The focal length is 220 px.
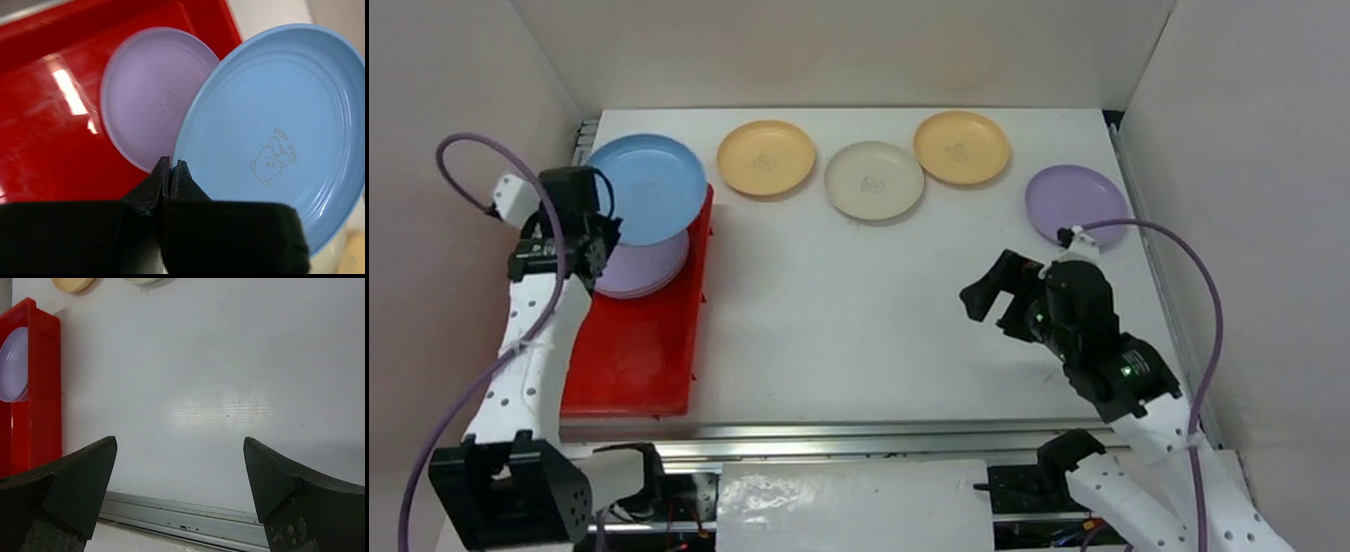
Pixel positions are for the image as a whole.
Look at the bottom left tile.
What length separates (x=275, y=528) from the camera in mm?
94

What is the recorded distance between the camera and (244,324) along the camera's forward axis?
1.043ft

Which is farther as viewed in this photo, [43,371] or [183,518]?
[43,371]

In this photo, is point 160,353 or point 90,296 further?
point 90,296

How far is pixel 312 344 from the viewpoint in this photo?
0.274m

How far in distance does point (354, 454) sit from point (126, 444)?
35.4 cm

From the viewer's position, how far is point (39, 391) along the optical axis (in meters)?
0.488

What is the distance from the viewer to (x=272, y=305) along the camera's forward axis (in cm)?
30.0

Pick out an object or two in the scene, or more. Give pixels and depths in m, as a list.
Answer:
- metal rail (188, 515): 0.361 m
- purple plate (14, 363): 0.609 m

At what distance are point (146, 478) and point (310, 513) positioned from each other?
0.361m

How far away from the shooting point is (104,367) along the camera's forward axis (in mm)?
465

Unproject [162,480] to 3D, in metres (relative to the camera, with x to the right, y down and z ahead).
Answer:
(-0.043, 0.115, 0.383)

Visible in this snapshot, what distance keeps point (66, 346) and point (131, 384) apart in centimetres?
24.0

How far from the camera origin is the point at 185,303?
37.0 cm

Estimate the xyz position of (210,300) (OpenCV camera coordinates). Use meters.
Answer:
(0.036, -0.176, 0.347)

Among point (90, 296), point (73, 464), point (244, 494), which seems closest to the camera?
point (73, 464)

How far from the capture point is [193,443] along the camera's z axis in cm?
35.4

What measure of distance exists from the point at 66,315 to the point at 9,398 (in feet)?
0.870
